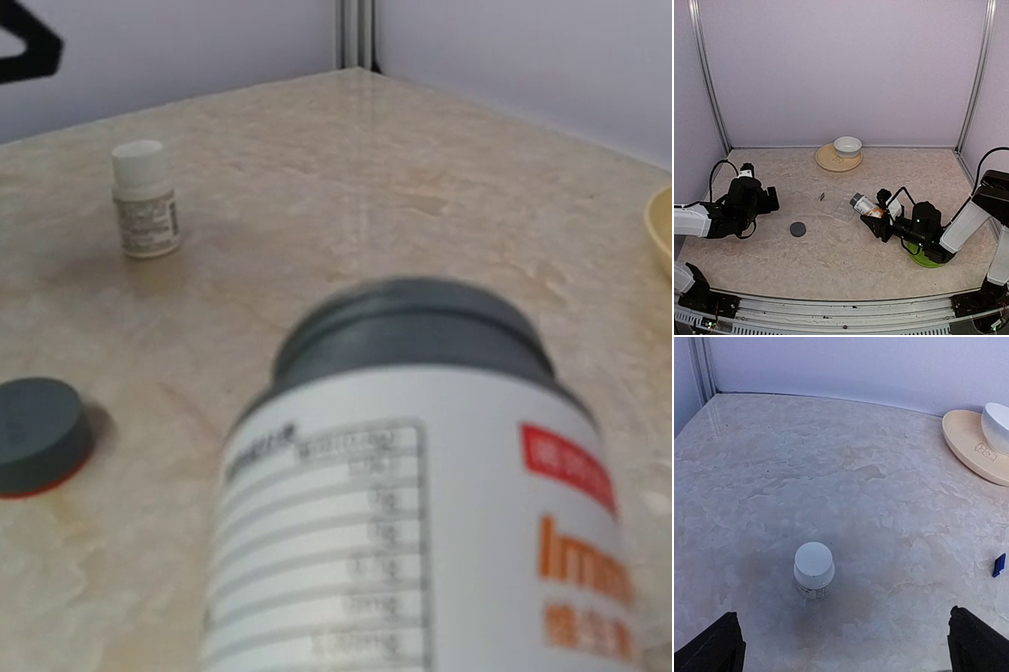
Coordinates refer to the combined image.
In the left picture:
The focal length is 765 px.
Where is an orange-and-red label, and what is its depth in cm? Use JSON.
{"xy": [421, 525], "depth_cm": 7.0}
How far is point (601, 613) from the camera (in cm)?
7.2
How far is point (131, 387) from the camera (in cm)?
31.1
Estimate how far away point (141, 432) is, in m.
0.287
